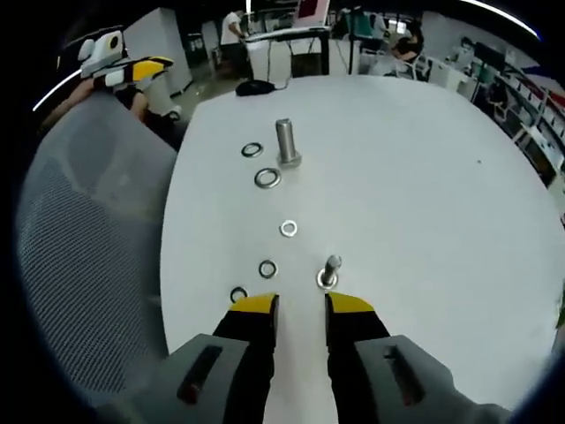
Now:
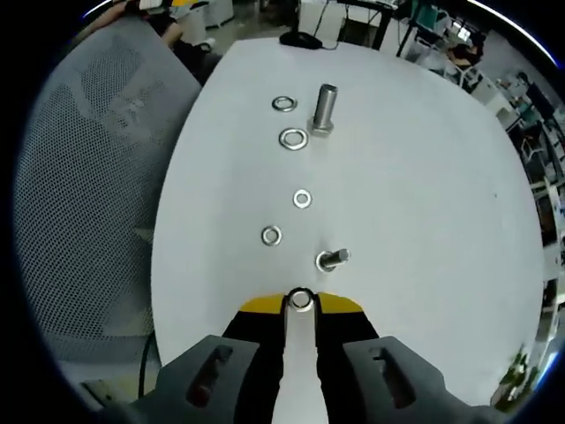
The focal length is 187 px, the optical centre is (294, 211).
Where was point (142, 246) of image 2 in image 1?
[153, 311]
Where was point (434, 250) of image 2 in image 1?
[434, 232]
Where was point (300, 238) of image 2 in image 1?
[296, 264]
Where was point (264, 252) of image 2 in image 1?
[265, 285]
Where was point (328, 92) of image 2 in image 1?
[284, 125]
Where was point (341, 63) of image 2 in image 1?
[294, 97]
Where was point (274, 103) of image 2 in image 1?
[244, 151]
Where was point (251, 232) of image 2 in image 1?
[248, 270]
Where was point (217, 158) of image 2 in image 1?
[204, 213]
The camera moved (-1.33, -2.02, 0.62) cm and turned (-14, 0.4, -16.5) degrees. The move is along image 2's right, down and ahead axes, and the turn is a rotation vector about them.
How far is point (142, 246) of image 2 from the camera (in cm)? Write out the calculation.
In image 1: (153, 311)
Lens distortion: too large to triangulate
Depth ≈ 18.2 cm
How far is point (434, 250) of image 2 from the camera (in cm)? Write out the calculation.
In image 1: (434, 232)
Lens distortion: too large to triangulate
Depth ≈ 18.1 cm
